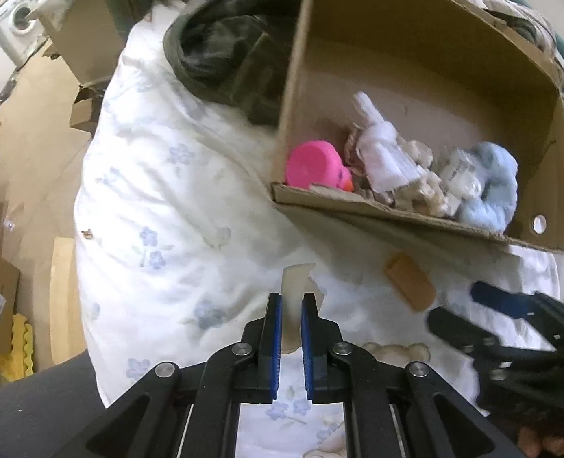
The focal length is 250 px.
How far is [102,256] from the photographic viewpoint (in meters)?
0.168

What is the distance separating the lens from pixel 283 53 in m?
0.186

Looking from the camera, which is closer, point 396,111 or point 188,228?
point 188,228

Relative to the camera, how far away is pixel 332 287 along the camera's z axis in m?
0.178

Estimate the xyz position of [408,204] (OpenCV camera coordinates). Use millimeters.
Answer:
(110, -22, 198)

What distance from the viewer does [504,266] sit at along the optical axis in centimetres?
18.3

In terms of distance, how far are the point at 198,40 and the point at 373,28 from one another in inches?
6.58

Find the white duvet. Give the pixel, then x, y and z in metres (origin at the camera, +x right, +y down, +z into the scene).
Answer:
(163, 209), at (-0.094, -0.016, 0.182)

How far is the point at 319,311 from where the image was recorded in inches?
6.29

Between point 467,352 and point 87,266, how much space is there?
10.91 inches

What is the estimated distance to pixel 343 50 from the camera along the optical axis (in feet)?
0.655

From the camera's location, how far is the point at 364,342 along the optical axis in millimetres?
171

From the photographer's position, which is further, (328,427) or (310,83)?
(310,83)

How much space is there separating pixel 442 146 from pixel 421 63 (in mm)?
97

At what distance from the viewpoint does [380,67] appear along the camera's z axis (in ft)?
0.659

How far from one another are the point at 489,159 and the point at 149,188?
29.8 centimetres

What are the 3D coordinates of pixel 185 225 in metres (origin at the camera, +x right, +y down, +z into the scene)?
(-0.074, -0.003, 0.181)

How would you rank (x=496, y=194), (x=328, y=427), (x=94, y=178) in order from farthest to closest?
(x=94, y=178) > (x=496, y=194) > (x=328, y=427)
